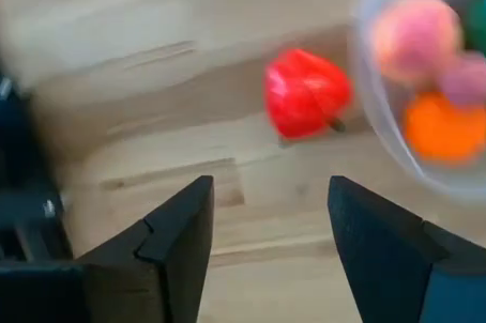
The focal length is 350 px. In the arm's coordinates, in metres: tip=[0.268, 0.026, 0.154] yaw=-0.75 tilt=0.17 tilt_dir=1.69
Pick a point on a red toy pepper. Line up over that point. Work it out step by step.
Red toy pepper: pixel (309, 93)
Spot straight below the gripper: (288, 119)
Error right in the picture ≈ 0.014 m
Error up in the picture ≈ 0.017 m
Picture right, in the arm's axes = (cos(yaw), sin(yaw)) = (cos(-0.75), sin(-0.75)) = (0.732, -0.682)
Picture up, in the arm's axes = (-sin(yaw), cos(yaw)) = (0.682, 0.732)
Move = error right * picture right + error up * picture up = 0.014 * (0.732, -0.682) + 0.017 * (0.682, 0.732) = (0.022, 0.003) m
Goal = tip + move = (0.268, 0.026) + (0.022, 0.003) = (0.290, 0.029) m
Length of the move = sqrt(0.022^2 + 0.003^2) = 0.022 m
Lined up to begin with (within 0.02 m)? 0.022 >= 0.02, so no
